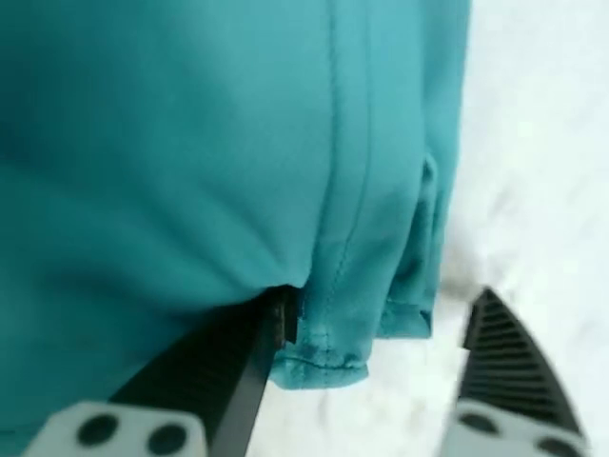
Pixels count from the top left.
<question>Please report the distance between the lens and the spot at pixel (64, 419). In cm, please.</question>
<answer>7.2 cm.</answer>
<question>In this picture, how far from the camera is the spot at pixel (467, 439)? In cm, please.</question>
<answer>I'd say 7.0 cm.</answer>
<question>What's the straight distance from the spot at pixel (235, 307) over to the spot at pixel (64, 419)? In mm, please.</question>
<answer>About 52 mm apart.</answer>
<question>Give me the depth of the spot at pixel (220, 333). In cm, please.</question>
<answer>About 10.6 cm.</answer>
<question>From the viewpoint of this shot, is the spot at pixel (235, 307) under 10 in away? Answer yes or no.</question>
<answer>Yes</answer>
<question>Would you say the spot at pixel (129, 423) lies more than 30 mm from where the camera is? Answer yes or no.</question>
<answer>Yes</answer>
